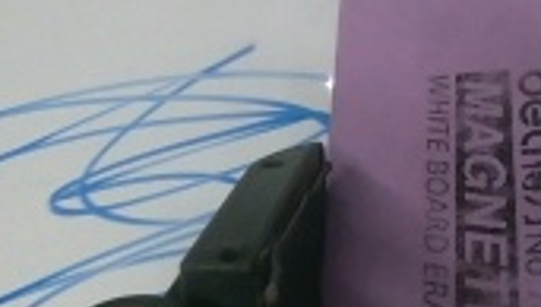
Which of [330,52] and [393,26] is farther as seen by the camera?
[330,52]

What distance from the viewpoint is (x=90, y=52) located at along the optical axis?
0.602 ft

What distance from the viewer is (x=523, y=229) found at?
0.256 feet

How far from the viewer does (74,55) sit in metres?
0.185

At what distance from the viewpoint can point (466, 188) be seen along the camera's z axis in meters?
0.083

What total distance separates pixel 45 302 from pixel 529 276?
10.8 centimetres

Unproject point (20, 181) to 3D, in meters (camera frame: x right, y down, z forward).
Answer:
(-0.055, 0.007, 0.172)

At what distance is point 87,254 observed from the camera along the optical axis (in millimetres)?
154

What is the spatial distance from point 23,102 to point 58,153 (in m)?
0.021

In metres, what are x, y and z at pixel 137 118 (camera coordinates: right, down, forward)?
(-0.029, -0.008, 0.167)

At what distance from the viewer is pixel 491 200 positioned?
0.081m

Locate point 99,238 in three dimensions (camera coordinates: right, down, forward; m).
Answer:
(-0.034, 0.018, 0.155)

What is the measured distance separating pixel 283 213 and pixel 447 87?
2.9 centimetres

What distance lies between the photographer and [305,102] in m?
0.150

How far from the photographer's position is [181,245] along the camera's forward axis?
14.6 cm

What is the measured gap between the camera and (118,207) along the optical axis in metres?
0.157

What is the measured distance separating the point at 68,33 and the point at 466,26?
0.409ft

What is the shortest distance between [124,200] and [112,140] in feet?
0.055

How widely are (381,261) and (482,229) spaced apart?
1.3 centimetres
